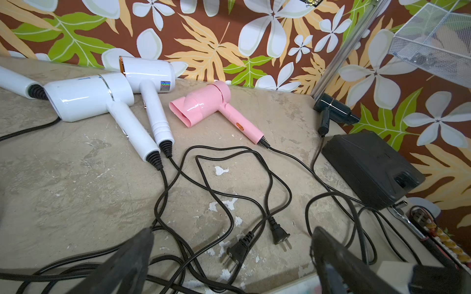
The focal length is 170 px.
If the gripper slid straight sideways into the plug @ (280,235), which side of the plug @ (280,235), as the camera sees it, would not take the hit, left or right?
right

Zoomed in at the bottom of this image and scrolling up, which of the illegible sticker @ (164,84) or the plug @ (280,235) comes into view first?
the plug

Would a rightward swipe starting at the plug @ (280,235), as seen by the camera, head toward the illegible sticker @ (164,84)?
no

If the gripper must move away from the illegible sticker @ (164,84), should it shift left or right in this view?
right

